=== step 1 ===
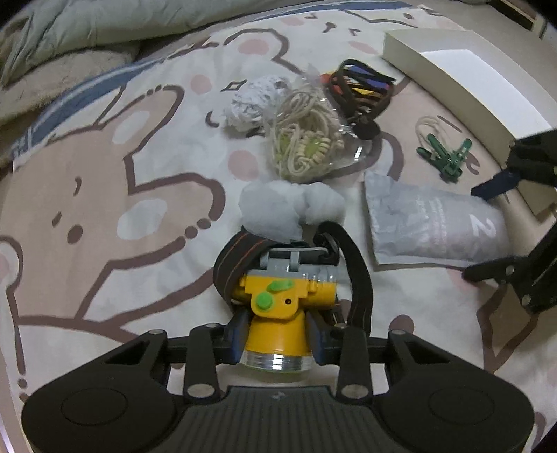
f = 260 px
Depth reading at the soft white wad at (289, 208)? About 18.2 cm.
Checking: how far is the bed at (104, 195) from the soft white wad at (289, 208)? About 22.8 cm.
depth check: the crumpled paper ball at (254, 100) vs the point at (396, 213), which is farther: The crumpled paper ball at (254, 100).
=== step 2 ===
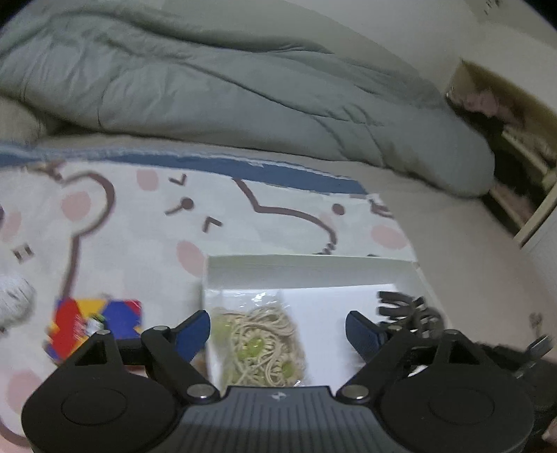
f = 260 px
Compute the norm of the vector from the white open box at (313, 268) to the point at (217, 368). About 14.8 cm.
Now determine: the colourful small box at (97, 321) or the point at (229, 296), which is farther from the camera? The point at (229, 296).
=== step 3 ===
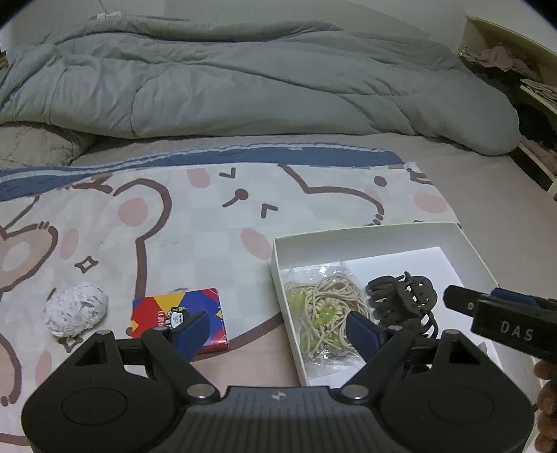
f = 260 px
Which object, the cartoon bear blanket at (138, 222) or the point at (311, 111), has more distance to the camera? The point at (311, 111).
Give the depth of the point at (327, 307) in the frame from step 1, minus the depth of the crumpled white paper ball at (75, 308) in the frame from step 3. -4.5 cm.
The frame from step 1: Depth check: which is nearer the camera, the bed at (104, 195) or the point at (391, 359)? The point at (391, 359).
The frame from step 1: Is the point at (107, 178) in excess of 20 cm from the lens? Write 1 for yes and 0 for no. 1
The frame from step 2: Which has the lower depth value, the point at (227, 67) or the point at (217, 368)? The point at (217, 368).
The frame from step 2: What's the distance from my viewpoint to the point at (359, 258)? About 29.4 cm.
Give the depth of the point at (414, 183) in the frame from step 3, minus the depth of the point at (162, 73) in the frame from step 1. 9.3 cm.
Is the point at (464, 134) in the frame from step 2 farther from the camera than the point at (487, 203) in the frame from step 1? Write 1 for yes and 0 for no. 1
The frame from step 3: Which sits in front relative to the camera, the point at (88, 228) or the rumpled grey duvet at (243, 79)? The point at (88, 228).
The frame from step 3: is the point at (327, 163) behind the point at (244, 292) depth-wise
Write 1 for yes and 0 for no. 1
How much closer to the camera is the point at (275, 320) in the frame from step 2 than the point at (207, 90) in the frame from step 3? 25.5 cm.
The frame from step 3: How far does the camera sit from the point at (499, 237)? About 41.2 cm.
